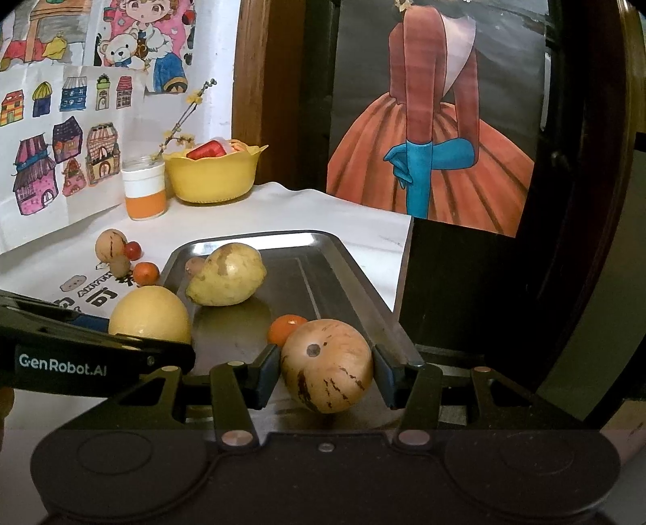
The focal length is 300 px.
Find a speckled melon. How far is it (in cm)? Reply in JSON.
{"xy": [326, 366], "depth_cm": 12.7}
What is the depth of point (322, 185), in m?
0.86
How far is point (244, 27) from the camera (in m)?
0.49
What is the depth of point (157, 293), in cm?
16.0
